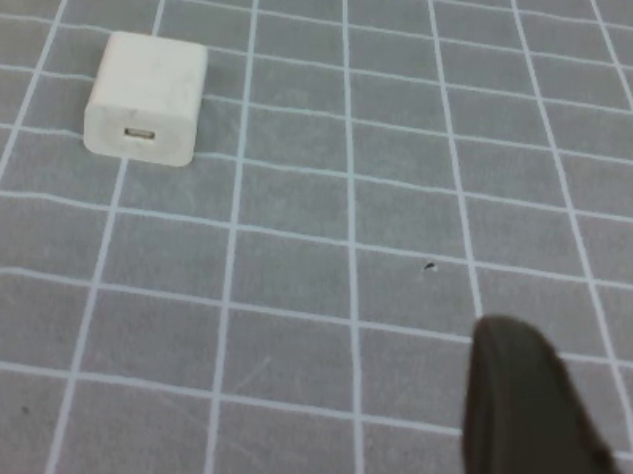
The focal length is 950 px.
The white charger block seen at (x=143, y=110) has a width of 44 millimetres.
